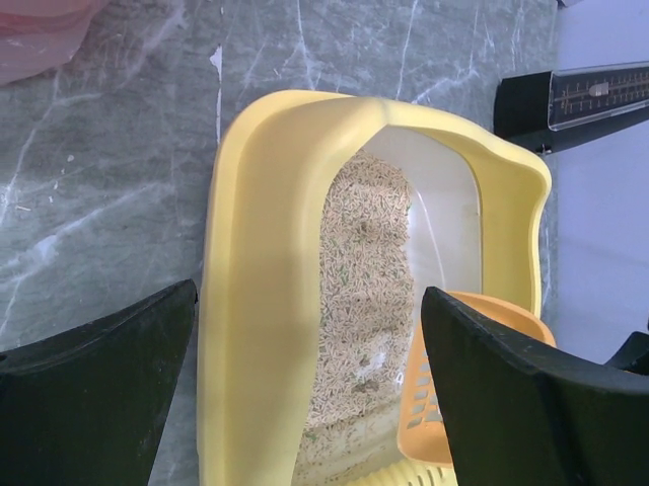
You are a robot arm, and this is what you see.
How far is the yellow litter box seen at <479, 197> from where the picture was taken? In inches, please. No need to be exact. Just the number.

15

